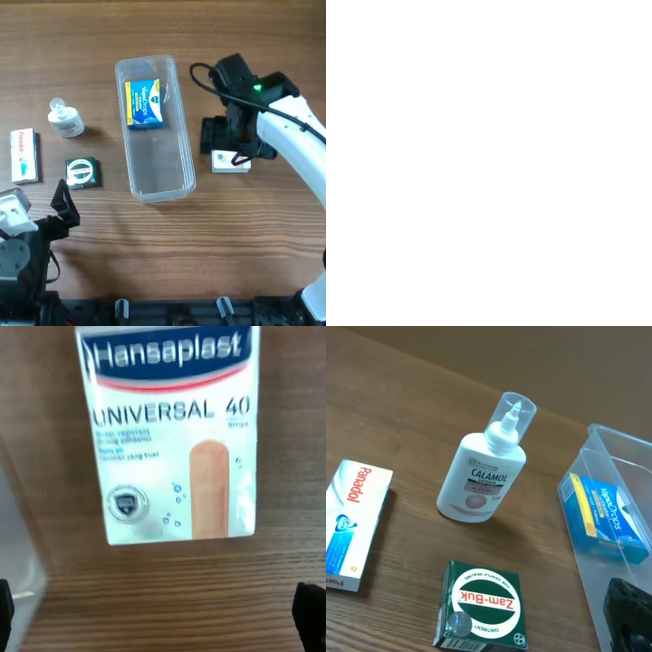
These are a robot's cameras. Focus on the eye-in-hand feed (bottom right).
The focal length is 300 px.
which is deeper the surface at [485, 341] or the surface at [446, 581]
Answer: the surface at [485, 341]
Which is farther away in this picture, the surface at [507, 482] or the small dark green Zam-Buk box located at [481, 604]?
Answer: the surface at [507, 482]
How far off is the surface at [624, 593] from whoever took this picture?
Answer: ~8.8 centimeters
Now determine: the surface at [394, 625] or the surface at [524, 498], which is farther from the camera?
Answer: the surface at [524, 498]
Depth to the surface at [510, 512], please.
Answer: ~35.0 centimeters
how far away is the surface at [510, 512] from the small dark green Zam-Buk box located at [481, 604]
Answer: ~14.3 centimeters
